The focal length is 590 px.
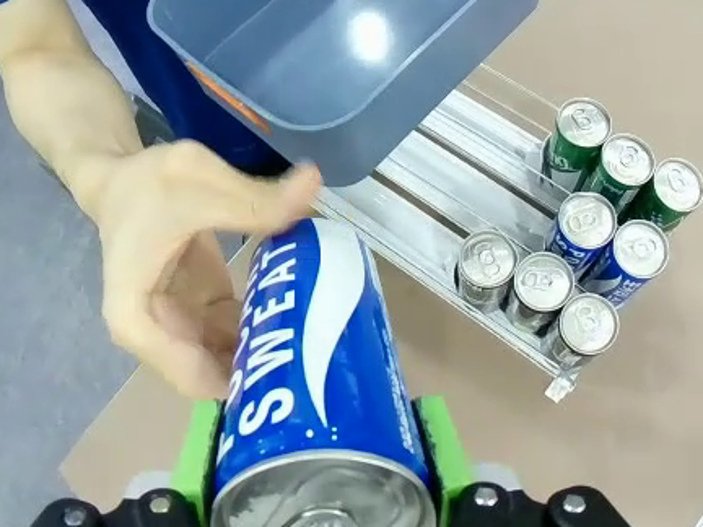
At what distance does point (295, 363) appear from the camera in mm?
133

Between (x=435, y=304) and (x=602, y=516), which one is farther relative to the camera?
(x=435, y=304)

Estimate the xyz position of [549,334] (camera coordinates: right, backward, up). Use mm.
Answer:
(185, -524, -66)

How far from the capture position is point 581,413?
0.562m

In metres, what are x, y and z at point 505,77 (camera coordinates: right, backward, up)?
(0.190, -0.677, 0.226)

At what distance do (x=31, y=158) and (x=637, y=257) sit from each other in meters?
1.987

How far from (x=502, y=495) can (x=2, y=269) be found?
202.3 centimetres

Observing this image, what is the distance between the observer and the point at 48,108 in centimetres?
35.7

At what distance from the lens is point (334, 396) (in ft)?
0.403

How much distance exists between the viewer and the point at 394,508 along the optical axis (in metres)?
0.115

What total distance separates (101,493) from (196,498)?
0.612 meters

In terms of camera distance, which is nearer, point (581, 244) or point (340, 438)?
point (340, 438)

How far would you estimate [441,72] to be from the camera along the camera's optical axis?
14.52 inches

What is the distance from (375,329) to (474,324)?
0.470 meters

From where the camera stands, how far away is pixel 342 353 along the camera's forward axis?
5.41 inches

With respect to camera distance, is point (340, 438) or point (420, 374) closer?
point (340, 438)

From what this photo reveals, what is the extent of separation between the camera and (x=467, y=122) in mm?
663
